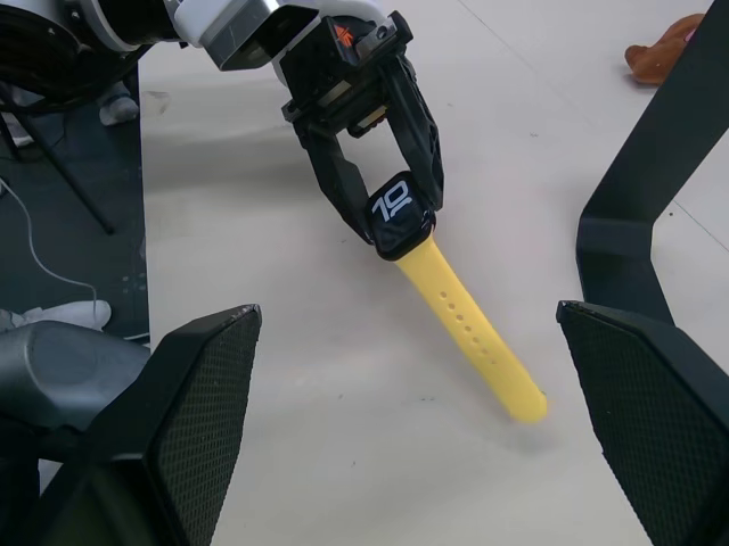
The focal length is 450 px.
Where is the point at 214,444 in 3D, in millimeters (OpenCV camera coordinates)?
(-25, 29, 74)

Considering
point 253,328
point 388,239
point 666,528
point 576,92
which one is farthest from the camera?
point 576,92

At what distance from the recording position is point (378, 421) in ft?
0.757

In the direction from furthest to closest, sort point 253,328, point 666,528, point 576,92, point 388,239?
point 576,92 → point 388,239 → point 253,328 → point 666,528

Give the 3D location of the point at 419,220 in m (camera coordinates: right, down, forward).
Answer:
(0.026, -0.023, 0.208)

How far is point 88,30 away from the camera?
0.252 metres

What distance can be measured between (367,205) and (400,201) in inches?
0.85

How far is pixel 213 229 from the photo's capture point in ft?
1.013

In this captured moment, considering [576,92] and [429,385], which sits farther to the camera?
[576,92]

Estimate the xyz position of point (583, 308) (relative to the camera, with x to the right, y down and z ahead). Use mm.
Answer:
(45, 8, 92)

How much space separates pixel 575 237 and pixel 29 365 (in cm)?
39.8

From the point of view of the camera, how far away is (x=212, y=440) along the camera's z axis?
0.239ft

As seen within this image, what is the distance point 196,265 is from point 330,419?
135 millimetres

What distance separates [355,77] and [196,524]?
20.7 cm

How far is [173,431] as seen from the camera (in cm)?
6.0

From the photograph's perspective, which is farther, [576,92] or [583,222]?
[576,92]

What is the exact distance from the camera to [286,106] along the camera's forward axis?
0.236 metres

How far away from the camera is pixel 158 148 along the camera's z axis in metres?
0.358

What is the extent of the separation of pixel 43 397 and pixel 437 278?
0.984 feet

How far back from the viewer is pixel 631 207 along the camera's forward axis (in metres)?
0.299

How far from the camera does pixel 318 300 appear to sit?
27.3 centimetres

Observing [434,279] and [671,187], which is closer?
[434,279]

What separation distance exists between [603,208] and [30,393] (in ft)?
1.378
